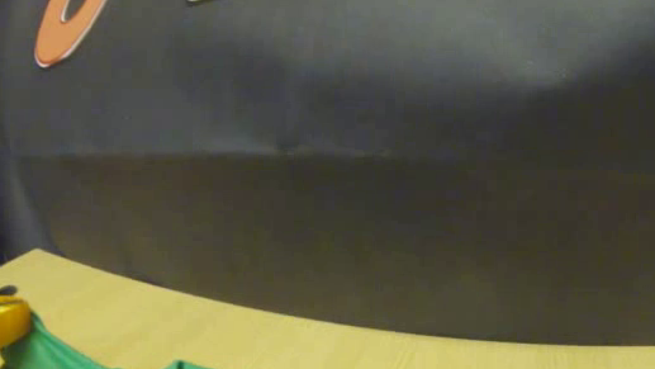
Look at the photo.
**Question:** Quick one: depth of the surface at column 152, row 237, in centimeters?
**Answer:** 41.9 centimeters

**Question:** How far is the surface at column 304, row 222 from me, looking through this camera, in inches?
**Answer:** 12.8 inches

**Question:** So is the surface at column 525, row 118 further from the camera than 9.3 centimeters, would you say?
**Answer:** yes

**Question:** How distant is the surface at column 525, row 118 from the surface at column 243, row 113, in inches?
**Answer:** 8.4 inches

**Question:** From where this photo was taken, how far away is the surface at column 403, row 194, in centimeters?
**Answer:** 28.1 centimeters

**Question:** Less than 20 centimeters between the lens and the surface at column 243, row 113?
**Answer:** no

